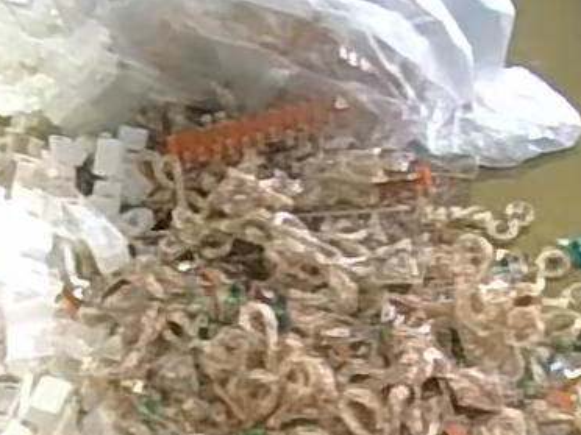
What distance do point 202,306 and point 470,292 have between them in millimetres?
154

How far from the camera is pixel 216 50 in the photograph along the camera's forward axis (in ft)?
2.19

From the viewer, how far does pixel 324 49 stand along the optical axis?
680mm

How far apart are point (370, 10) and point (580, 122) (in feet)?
0.82

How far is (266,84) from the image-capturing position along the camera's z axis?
2.242 feet

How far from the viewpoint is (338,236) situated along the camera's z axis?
617 mm

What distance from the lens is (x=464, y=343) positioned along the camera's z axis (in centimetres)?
55.5

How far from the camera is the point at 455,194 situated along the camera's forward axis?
0.78 metres

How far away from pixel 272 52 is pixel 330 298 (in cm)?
18.9

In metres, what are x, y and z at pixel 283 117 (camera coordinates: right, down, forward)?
(-0.005, -0.067, 0.681)

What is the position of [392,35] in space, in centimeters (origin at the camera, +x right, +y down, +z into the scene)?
(6.9, -12.3, 68.6)

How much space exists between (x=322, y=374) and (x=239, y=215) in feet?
0.49

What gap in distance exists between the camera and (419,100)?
2.381 ft

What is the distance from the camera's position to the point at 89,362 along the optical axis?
55.4 centimetres

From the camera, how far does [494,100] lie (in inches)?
32.05

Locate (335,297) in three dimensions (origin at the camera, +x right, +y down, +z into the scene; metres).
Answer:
(0.025, 0.044, 0.565)
